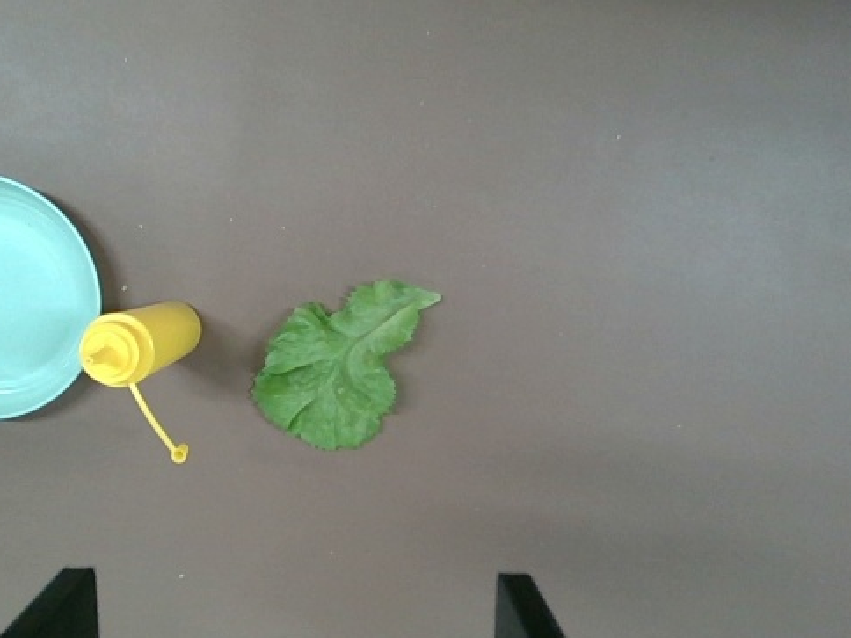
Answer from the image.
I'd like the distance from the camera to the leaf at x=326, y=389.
56.1cm
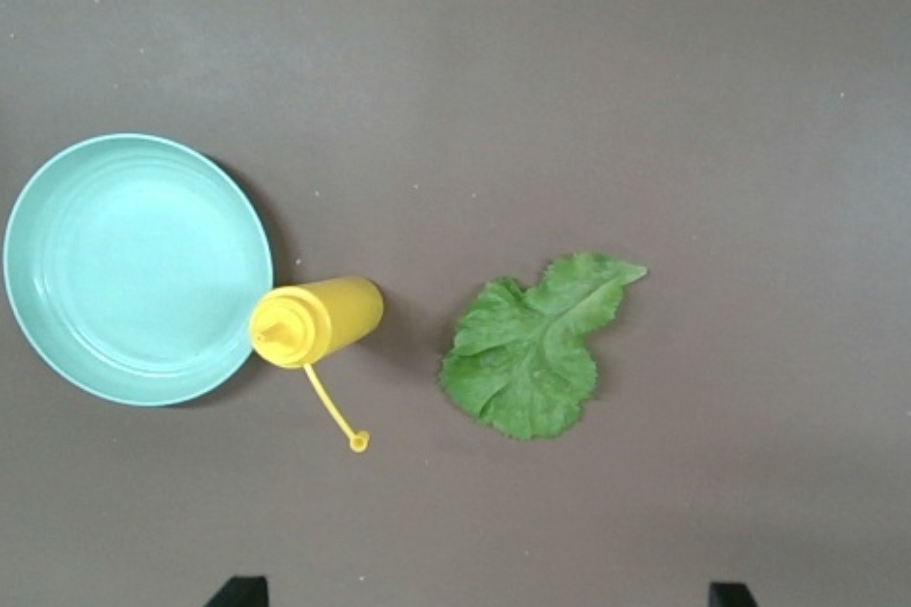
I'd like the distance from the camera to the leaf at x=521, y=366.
55.9cm
